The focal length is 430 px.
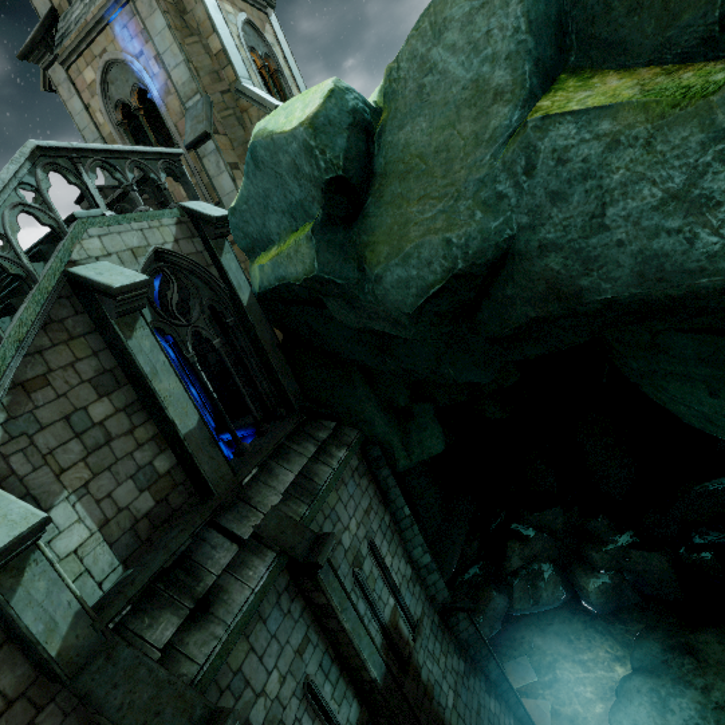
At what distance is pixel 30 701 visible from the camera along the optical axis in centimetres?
507

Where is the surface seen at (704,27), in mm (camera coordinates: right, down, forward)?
(2698, -2647, 3470)

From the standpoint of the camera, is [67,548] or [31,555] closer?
[31,555]

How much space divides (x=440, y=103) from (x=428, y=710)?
42.4 ft

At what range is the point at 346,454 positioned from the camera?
10.3 meters

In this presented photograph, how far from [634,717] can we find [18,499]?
548 inches

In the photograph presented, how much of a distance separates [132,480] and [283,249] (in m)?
4.46

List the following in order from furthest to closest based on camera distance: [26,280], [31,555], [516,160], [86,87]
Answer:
[86,87]
[26,280]
[31,555]
[516,160]

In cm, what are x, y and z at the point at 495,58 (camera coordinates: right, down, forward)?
(131, -302, 433)

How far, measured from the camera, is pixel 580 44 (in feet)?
14.4

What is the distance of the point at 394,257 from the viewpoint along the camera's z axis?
559 centimetres

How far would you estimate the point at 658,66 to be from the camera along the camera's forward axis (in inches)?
152

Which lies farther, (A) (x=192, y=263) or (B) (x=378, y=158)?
(A) (x=192, y=263)

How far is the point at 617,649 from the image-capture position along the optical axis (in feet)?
56.0

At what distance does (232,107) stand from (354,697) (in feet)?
50.4

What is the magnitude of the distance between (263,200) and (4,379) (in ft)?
14.5

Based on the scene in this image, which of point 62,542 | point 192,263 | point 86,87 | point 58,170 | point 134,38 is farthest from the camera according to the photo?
point 86,87

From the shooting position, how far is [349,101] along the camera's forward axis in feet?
17.0

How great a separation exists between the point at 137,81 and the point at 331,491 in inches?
524

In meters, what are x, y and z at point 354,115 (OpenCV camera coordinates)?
(-0.10, -2.96, 5.19)

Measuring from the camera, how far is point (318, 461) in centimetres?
966

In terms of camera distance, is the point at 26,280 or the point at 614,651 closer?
the point at 26,280

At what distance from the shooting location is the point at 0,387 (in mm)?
5670
